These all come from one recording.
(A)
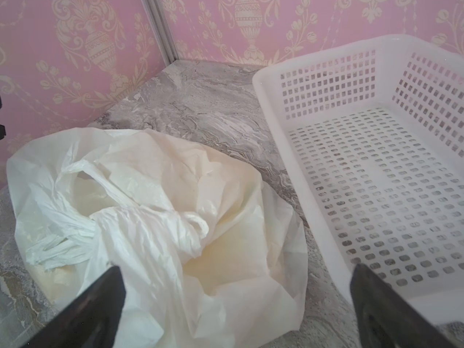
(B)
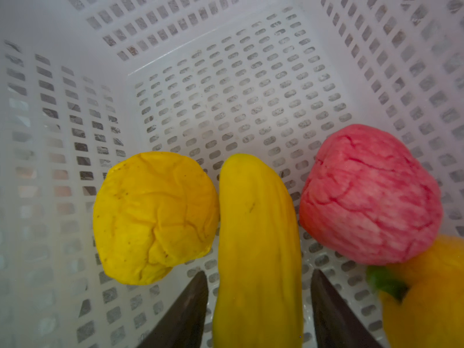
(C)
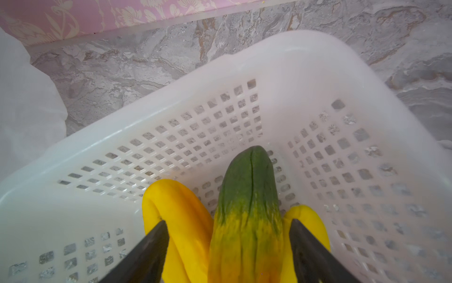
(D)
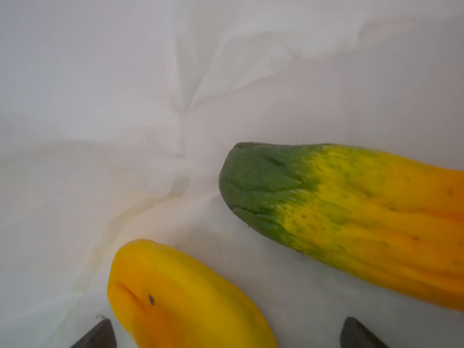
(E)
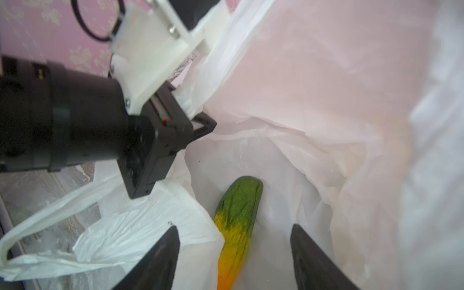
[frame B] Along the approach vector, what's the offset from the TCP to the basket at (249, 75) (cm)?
13.4 cm.

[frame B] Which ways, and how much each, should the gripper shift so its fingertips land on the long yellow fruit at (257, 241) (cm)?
Right 0.1 cm, up 1.9 cm and forward 0.6 cm.

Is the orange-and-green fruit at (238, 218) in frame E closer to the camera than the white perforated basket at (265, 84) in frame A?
Yes.

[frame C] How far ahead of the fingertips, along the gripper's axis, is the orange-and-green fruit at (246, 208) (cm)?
1.6 cm.

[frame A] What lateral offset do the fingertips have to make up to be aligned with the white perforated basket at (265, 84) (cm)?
Right 5.4 cm.

